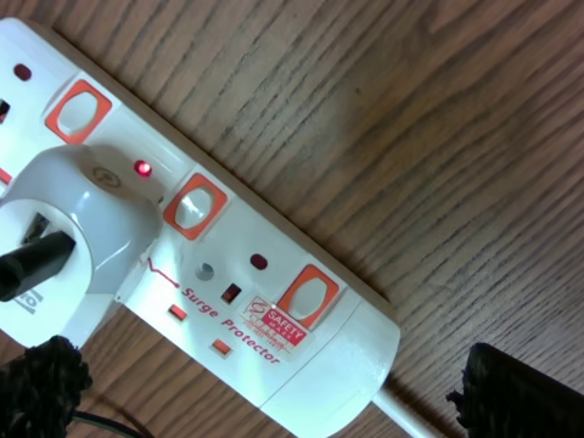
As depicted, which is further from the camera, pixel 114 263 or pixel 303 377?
pixel 303 377

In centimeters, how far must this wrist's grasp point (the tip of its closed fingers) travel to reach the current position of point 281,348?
6.3

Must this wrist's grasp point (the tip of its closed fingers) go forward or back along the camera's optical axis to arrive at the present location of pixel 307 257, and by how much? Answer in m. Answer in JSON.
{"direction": "forward", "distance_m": 0.055}

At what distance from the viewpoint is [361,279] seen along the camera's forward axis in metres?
0.17

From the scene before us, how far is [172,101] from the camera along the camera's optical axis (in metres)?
0.16

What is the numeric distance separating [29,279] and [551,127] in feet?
0.58

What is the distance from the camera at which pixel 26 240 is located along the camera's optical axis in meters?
0.12

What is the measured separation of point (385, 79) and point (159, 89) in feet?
0.29

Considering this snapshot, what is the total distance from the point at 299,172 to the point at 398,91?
0.158 ft

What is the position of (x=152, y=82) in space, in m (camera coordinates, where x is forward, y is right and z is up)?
(0.157, -0.056, 0.055)

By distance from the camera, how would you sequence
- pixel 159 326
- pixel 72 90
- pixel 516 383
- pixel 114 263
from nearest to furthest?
pixel 516 383 → pixel 114 263 → pixel 72 90 → pixel 159 326

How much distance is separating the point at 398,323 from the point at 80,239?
119 millimetres

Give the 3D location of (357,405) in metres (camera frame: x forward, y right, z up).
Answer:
(0.160, 0.026, -0.075)

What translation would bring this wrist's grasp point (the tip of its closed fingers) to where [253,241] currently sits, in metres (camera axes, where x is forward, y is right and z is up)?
(0.053, -0.010, 0.026)

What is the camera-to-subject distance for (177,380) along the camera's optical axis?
0.20 meters

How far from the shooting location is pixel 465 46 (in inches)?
5.65

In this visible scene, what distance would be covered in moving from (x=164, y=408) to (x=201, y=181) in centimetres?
13.0

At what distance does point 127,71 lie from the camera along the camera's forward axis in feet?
0.51

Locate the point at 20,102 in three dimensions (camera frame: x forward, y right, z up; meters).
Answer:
(0.139, -0.099, 0.043)

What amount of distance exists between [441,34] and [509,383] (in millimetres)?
118

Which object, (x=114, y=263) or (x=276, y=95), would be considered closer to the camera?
(x=114, y=263)

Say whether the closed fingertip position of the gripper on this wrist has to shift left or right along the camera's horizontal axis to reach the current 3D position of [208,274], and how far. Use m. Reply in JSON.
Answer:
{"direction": "left", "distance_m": 0.028}

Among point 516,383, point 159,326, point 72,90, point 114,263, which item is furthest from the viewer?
point 159,326

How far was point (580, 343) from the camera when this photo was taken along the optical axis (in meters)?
0.17

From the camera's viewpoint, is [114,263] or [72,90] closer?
[114,263]

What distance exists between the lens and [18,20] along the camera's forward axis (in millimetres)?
140

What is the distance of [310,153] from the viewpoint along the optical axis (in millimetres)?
159
